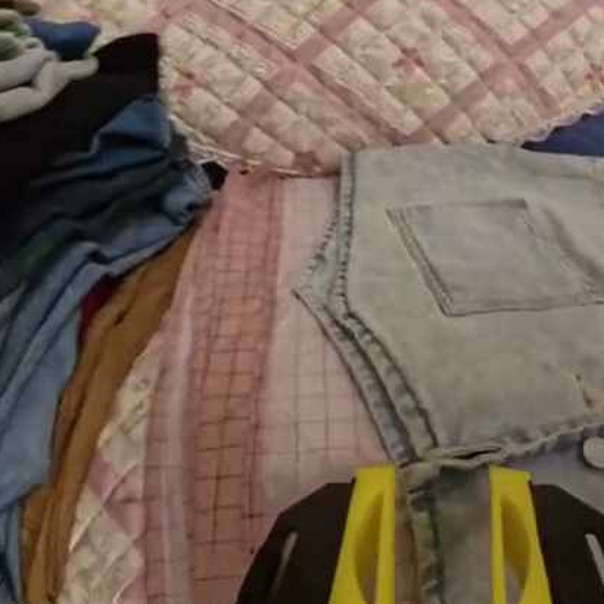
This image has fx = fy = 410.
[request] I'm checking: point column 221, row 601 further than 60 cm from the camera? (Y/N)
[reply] N
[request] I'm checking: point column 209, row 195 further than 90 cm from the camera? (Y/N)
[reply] N
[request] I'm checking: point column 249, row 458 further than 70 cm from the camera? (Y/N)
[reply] N
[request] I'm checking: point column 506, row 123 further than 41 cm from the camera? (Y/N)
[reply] Y
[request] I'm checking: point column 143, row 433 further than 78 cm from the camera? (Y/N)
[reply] N
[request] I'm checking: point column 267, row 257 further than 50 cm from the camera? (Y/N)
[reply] Y
